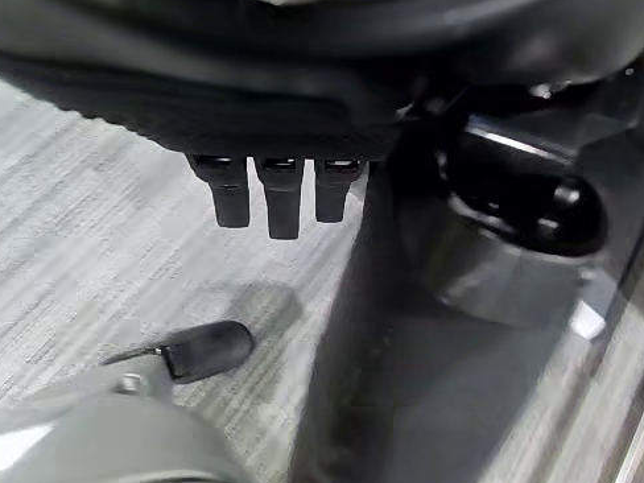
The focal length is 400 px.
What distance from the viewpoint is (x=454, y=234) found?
0.06 meters

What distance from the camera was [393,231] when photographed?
0.07 meters

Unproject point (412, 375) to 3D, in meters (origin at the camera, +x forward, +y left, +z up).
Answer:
(0.071, -0.016, -0.024)

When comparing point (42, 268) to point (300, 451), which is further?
point (42, 268)

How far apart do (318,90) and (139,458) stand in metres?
0.16

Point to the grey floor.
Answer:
(32, 231)

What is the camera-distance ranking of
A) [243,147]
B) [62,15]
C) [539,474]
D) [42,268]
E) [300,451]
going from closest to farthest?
[62,15] < [243,147] < [300,451] < [42,268] < [539,474]

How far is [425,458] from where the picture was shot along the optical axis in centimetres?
7.7

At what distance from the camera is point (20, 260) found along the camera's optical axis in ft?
1.62

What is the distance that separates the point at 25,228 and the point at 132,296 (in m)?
0.15

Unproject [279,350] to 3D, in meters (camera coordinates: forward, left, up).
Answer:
(0.569, 0.060, -0.154)

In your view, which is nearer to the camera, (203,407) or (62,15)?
(62,15)

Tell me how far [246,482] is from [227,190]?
116 mm

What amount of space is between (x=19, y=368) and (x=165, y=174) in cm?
29.0

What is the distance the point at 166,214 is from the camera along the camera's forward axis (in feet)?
1.82

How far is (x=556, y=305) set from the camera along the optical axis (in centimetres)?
6.0

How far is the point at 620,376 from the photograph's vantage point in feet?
2.19

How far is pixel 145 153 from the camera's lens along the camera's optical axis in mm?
562
